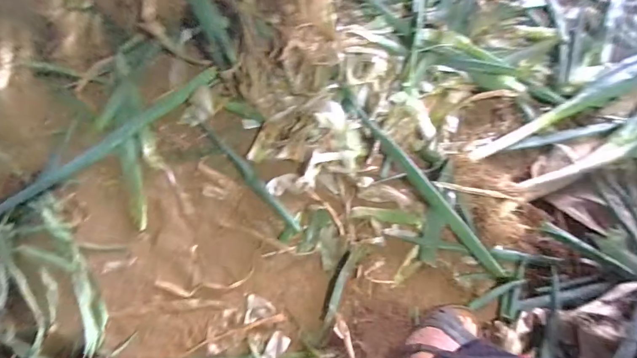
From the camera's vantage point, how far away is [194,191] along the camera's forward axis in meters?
0.74

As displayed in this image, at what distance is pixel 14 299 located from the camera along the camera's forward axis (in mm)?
638

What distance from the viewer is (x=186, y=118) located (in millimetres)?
806

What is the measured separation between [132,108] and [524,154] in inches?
38.34

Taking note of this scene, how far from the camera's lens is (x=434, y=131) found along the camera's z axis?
2.672ft

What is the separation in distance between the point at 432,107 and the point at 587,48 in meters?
0.49

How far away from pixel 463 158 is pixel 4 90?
1.02 meters

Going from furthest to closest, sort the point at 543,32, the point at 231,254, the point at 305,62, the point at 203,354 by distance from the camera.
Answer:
the point at 543,32 > the point at 305,62 > the point at 231,254 > the point at 203,354

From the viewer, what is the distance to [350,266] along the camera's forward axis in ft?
2.28

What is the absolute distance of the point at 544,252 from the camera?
2.454 ft

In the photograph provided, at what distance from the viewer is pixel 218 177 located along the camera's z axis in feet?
2.47

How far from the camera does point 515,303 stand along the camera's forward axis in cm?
68.4

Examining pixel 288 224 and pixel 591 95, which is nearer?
pixel 288 224

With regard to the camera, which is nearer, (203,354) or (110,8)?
(203,354)

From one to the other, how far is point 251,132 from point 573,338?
809mm

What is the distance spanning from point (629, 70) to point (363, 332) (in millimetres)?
962

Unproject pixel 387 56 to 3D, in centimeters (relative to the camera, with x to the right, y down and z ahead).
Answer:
(17.9, -31.6, 84.6)

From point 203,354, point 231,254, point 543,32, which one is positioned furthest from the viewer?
point 543,32

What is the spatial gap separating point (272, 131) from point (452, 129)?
1.463 ft

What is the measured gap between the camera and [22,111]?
0.72 m

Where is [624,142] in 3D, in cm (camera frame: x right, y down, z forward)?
(74.0, -8.7, 79.2)

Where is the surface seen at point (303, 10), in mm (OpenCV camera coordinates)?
(-37, -406, 787)

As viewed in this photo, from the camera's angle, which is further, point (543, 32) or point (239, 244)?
point (543, 32)
